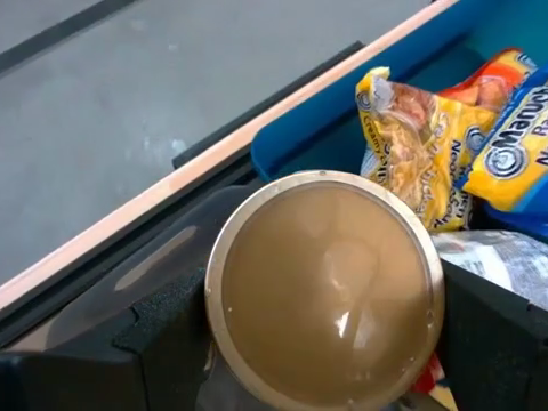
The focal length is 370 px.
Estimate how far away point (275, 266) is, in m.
0.09
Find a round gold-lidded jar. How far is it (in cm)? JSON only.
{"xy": [325, 279], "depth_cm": 9.0}
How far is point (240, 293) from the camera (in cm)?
8.8
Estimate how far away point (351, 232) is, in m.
0.09
